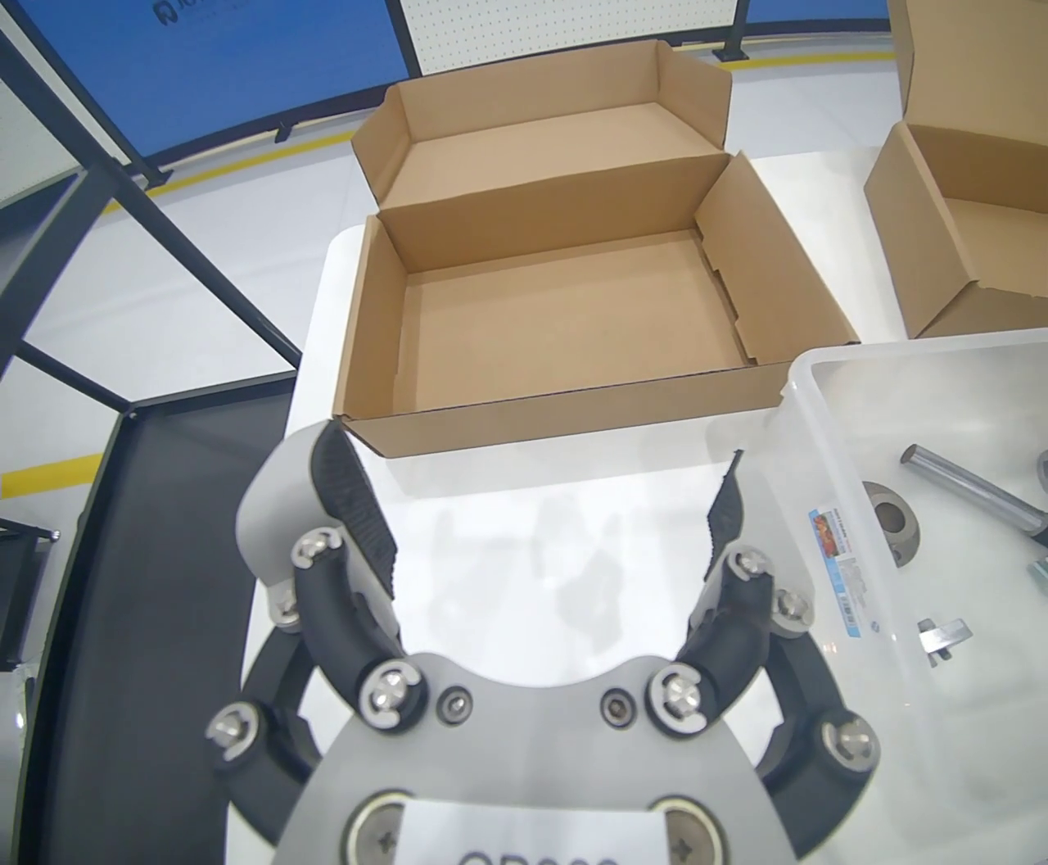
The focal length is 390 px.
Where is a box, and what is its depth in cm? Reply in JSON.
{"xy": [569, 260], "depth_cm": 36.8}
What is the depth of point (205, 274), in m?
0.405
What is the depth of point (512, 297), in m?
0.355
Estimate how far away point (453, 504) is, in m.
0.280
